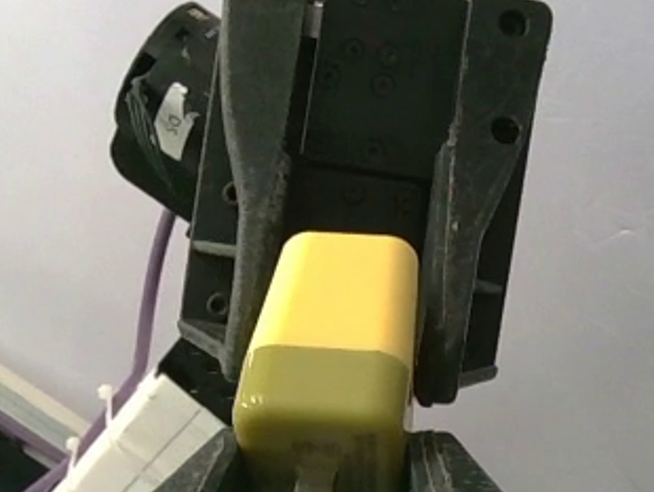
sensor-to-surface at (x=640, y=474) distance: 0.70 m
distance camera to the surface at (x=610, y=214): 0.65 m
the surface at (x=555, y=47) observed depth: 0.63 m
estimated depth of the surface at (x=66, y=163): 0.75 m
